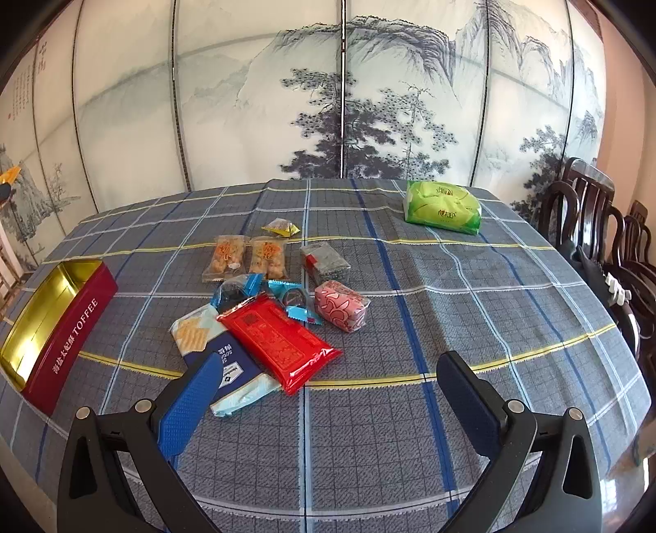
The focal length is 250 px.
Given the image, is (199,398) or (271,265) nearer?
(199,398)

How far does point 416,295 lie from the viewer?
27.4cm

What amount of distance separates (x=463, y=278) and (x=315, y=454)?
27.4 centimetres

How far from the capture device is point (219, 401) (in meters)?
0.165

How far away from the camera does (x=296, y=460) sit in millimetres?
147

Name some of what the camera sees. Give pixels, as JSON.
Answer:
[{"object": "toffee tin", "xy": [62, 323]}]

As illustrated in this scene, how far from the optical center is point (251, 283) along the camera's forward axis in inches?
10.26

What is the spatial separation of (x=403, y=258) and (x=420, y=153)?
0.560 metres

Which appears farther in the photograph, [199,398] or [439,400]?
[439,400]

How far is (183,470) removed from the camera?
12.7 cm

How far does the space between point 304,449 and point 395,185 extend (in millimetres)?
558

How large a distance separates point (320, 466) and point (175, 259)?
340mm

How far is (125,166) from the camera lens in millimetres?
605

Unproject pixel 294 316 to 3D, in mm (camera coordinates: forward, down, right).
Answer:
(227, 35, -32)

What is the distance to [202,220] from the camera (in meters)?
0.431

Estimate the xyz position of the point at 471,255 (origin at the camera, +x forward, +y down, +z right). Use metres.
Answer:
(0.340, -0.034, 0.216)

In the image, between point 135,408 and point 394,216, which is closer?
point 135,408

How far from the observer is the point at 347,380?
201 millimetres
